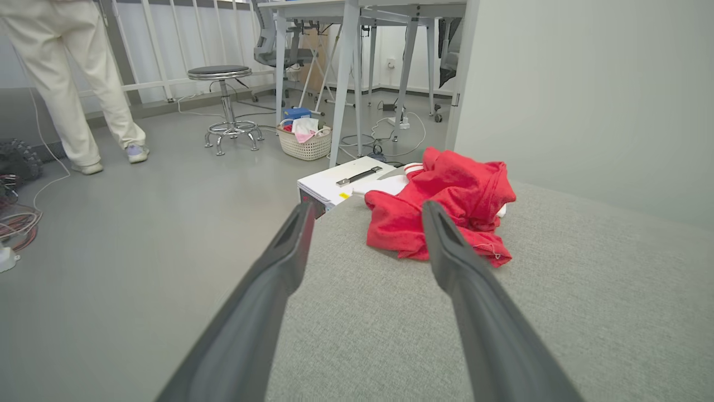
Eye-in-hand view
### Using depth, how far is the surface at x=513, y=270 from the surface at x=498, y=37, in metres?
about 0.576 metres

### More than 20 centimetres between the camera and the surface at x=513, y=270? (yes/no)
yes

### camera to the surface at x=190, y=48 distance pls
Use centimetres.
about 240.1 centimetres

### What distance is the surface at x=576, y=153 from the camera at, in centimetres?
about 61.4 centimetres

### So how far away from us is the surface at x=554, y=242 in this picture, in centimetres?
about 32.4 centimetres

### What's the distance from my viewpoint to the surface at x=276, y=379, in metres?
about 0.225 metres

